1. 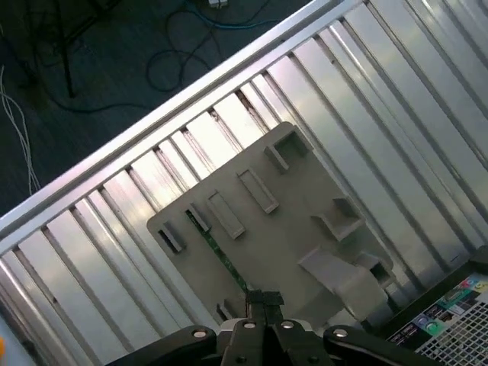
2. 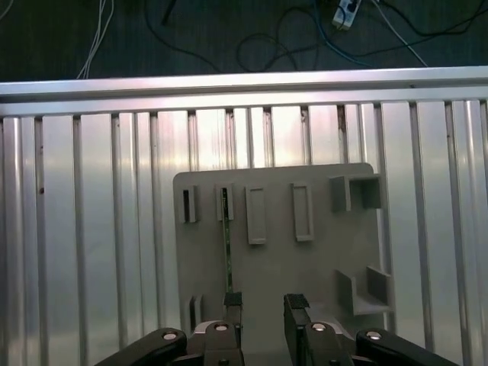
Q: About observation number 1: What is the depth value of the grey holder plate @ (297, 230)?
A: 349 millimeters
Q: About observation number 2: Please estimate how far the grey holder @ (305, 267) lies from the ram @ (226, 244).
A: 83 millimeters
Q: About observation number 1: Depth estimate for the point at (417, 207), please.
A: 363 millimeters
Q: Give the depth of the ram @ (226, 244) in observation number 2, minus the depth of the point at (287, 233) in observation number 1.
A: -47 millimeters
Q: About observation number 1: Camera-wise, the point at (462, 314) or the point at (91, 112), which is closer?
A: the point at (462, 314)
